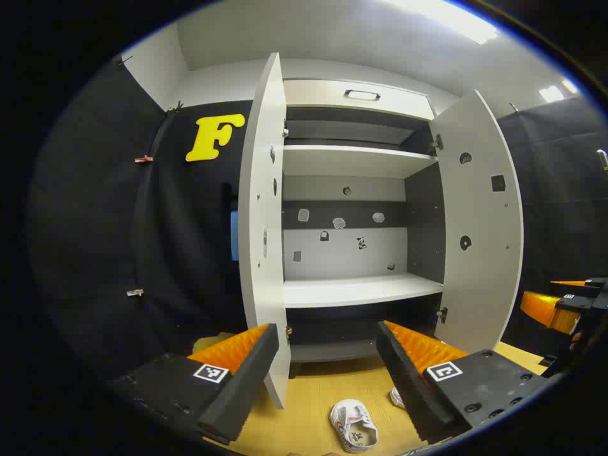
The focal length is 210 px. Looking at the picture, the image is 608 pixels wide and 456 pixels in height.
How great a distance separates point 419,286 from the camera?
505mm

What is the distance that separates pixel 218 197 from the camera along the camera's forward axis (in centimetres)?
89.1

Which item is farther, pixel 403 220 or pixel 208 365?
pixel 403 220

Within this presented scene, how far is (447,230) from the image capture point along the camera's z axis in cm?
47.5

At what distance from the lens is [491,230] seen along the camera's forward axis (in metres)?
0.302

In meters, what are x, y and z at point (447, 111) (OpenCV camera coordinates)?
(0.411, -0.402, 0.390)

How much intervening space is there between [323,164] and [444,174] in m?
0.396

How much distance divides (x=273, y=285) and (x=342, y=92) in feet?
2.230

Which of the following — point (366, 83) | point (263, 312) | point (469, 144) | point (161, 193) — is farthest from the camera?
point (161, 193)

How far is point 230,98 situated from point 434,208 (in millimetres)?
1278

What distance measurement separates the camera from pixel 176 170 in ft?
2.883

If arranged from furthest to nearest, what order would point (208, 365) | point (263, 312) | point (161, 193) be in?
point (161, 193) > point (263, 312) > point (208, 365)

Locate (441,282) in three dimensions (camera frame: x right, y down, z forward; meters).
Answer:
(0.417, 0.191, 0.497)

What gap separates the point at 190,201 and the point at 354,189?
0.764 metres

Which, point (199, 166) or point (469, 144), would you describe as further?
point (199, 166)

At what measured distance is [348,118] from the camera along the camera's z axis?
59.2 cm

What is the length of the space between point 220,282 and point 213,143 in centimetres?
79.1

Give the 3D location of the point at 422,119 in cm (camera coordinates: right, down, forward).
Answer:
(39.4, -43.2, 51.3)

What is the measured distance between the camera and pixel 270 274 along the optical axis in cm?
33.4

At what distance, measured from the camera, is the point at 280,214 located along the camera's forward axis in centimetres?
48.7

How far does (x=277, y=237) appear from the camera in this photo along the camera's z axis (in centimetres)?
43.7

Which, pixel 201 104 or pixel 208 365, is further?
pixel 201 104

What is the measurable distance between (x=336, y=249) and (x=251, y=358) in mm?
680
